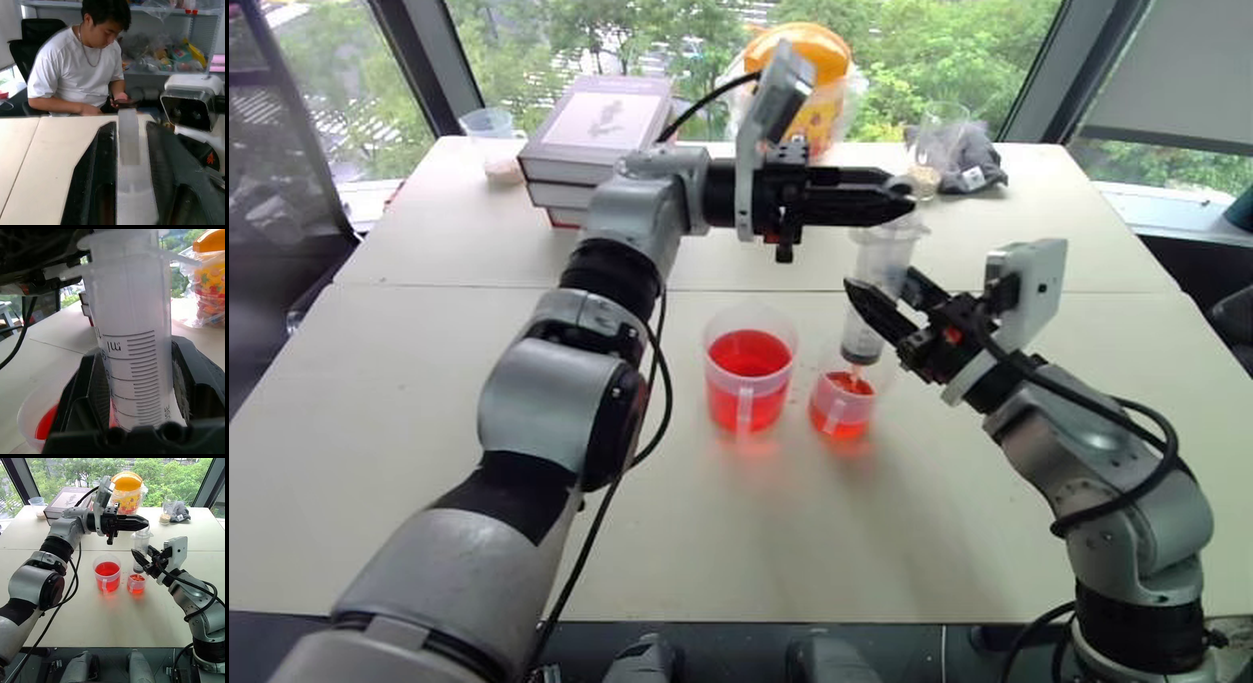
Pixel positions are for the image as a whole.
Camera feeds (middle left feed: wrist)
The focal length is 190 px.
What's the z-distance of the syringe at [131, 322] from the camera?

0.07 m.

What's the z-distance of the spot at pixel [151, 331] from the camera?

0.07 m.

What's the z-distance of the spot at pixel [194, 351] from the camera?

0.07 m.

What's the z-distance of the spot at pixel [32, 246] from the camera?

0.09 m.

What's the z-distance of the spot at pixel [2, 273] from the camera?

0.10 m.

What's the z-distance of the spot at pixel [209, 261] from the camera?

0.31 m.

